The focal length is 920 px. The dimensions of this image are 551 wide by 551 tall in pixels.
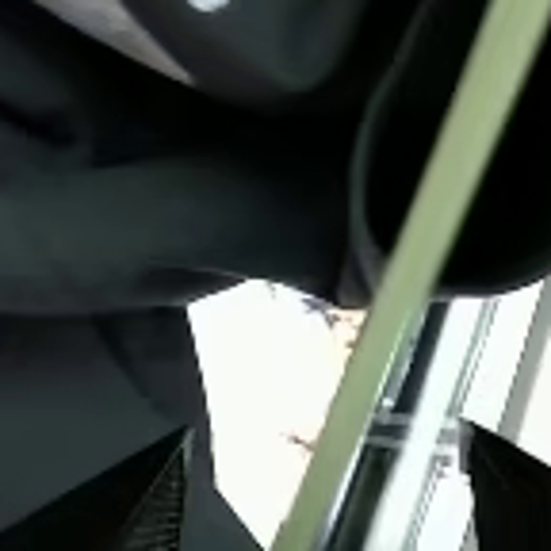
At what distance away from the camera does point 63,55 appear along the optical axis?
0.271 m

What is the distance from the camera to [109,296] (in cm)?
27.0

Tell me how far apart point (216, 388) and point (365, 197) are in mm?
93

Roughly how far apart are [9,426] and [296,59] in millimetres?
142

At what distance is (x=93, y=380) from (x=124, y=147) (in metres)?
0.075

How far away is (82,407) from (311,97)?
0.401 feet

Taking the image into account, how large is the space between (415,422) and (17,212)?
16.6 centimetres

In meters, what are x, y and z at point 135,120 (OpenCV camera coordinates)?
(-0.041, -0.046, 0.277)

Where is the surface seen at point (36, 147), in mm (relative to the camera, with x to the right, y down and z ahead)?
(-70, -37, 272)

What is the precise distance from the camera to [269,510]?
31.2cm

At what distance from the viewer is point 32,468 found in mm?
288

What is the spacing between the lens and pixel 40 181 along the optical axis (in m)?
0.264

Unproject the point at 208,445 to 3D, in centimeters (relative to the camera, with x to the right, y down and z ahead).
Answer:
(-2.2, 5.7, 30.7)

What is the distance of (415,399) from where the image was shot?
34.2 cm

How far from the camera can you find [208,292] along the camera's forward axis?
0.290 meters

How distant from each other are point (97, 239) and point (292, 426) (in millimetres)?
103

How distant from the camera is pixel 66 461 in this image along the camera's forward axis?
29.1 cm

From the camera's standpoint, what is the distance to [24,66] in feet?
0.881
